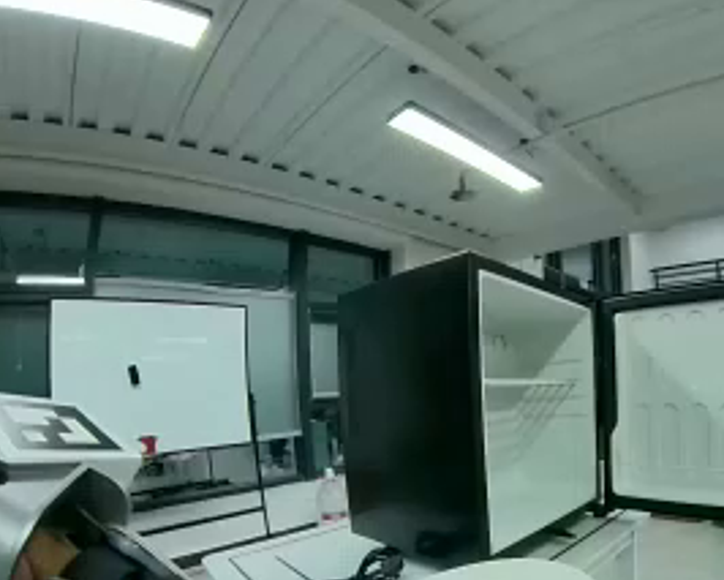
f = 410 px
Prompt: Give a pixel on the black fridge, and its distance along the optical axis in feet. Return JSON.
Response: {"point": [415, 404], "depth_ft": 2.1}

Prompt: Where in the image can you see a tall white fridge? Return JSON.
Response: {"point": null}

Prompt: Estimate how far from the lens the point at x=172, y=417 is. Answer in feet. Return JSON.
Response: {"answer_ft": 8.6}

Prompt: Report the depth value at the point at x=485, y=162. Answer in feet. Return JSON.
Response: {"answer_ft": 8.8}

